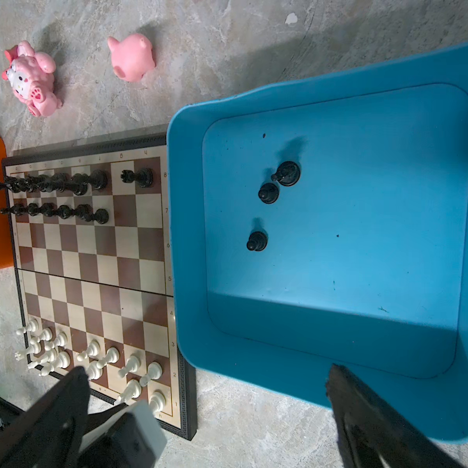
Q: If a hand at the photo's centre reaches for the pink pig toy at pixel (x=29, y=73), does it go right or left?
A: left
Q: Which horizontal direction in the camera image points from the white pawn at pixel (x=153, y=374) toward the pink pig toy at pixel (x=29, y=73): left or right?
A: left
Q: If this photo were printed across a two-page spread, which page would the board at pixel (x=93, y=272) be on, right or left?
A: left
